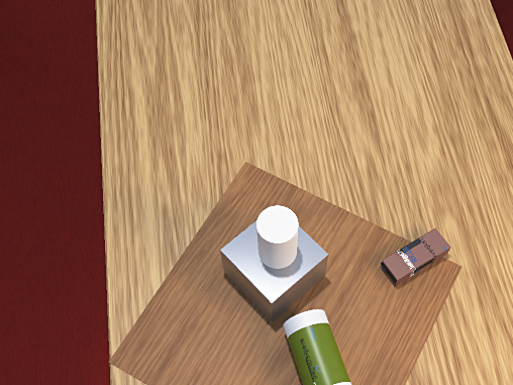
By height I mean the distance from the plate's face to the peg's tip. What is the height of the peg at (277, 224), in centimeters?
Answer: 6.1 cm
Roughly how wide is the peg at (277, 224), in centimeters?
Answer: 4.0 cm
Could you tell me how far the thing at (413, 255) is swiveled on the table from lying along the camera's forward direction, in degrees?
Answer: 62°
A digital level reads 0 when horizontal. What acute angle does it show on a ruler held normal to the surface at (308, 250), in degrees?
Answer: 90°
